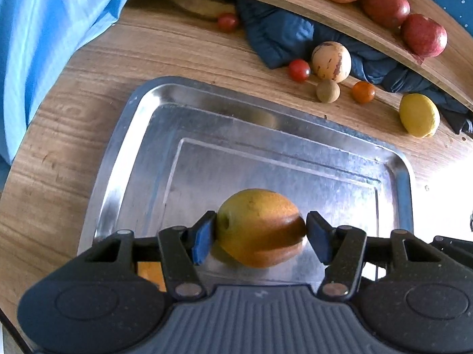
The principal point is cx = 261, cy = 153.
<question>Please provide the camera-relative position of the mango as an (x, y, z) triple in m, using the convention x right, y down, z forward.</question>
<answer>(-0.001, 0.036, 0.126)</answer>
